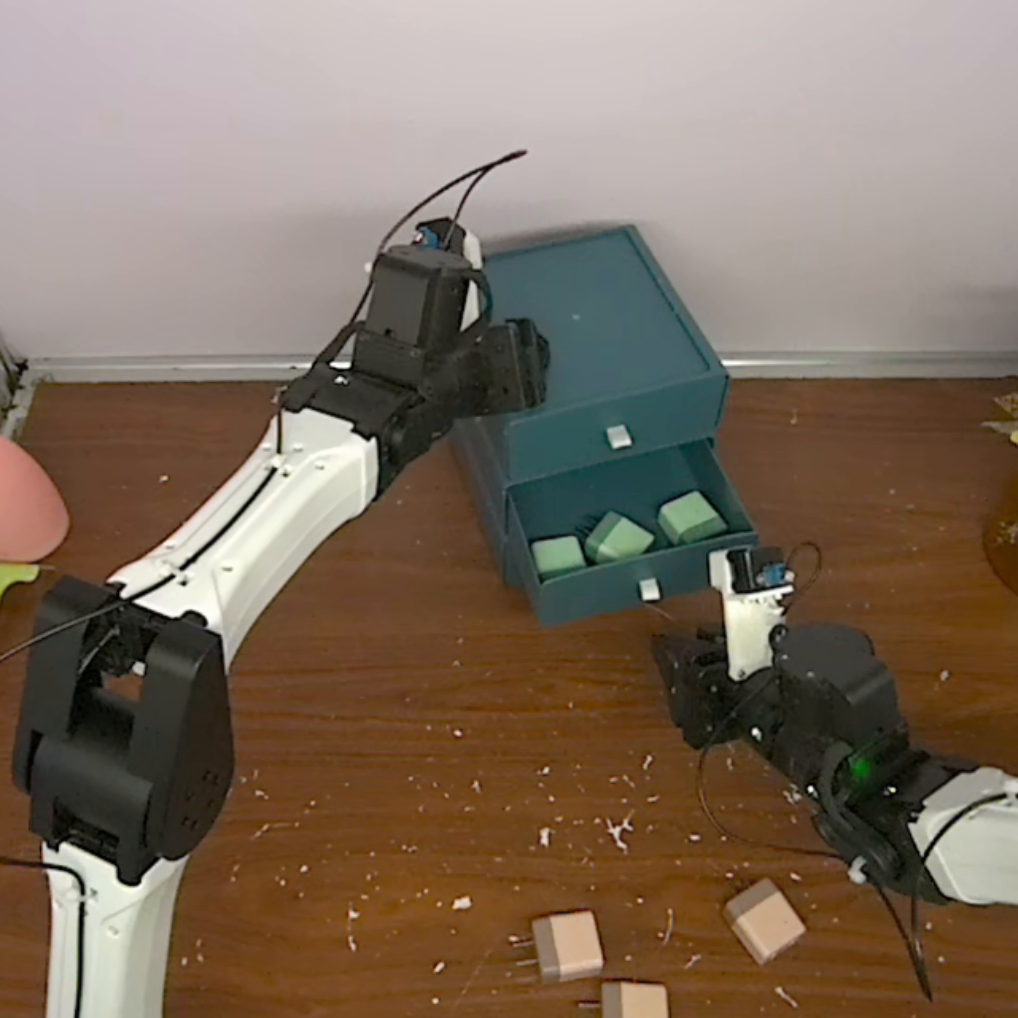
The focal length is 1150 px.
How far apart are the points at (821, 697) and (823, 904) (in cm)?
27.1
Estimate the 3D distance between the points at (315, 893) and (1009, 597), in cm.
66.4
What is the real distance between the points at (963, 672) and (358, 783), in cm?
52.6
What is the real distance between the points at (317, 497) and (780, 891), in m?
0.48
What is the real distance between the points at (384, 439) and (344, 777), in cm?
37.9
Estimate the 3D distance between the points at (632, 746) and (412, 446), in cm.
37.7
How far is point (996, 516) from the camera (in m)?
1.09
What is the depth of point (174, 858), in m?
0.56
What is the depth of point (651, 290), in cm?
99.2
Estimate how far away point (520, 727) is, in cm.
97.2
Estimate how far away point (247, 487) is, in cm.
62.5
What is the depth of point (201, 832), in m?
0.58
